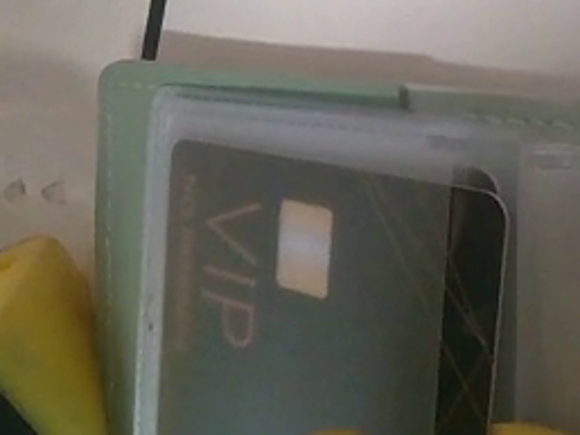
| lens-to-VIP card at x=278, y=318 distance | 12.0 centimeters |
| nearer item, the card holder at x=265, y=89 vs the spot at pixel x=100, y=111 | The card holder at x=265, y=89 |
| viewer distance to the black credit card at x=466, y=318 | 10.1 centimeters |
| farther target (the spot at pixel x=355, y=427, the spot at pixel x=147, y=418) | The spot at pixel x=147, y=418 |
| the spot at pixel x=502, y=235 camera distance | 9.8 centimeters |
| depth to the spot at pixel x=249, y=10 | 13.0 centimeters |
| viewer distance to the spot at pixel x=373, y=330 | 11.0 centimeters |
